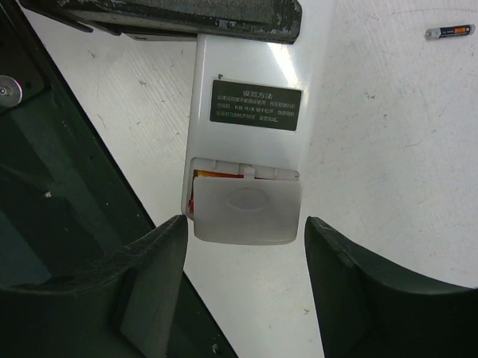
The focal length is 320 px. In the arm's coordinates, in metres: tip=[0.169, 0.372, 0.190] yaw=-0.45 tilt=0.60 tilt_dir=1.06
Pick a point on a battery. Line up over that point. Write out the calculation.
Battery: pixel (464, 30)
Where the gripper would land: (244, 220)
Gap right in the picture ~ 0.211 m
Gap up in the picture ~ 0.117 m
Picture right, in the arm's axes = (cos(yaw), sin(yaw)) = (cos(-0.45), sin(-0.45)) = (0.900, -0.435)
Picture up, in the arm's axes = (-sin(yaw), cos(yaw)) = (0.435, 0.900)
Move = gap right * picture right + gap up * picture up = 0.211 * (0.900, -0.435) + 0.117 * (0.435, 0.900) = (0.241, 0.014) m
Target = tip + move = (0.169, 0.372) + (0.241, 0.014) = (0.410, 0.386) m
Length of the move = sqrt(0.241**2 + 0.014**2) = 0.241 m
Lined up to begin with (within 0.02 m)? 0.241 >= 0.02, so no
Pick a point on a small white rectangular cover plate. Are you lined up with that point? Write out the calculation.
Small white rectangular cover plate: pixel (237, 212)
Where the gripper would land: (244, 220)
Gap right in the picture ~ -0.003 m
Gap up in the picture ~ 0.007 m
Picture right, in the arm's axes = (cos(yaw), sin(yaw)) = (cos(-0.45), sin(-0.45)) = (0.900, -0.435)
Picture up, in the arm's axes = (-sin(yaw), cos(yaw)) = (0.435, 0.900)
Move = gap right * picture right + gap up * picture up = -0.003 * (0.900, -0.435) + 0.007 * (0.435, 0.900) = (0.000, 0.008) m
Target = tip + move = (0.169, 0.372) + (0.000, 0.008) = (0.169, 0.380) m
Length of the move = sqrt(0.000**2 + 0.008**2) = 0.008 m
Lined up (within 0.02 m)? 0.008 < 0.02, so yes
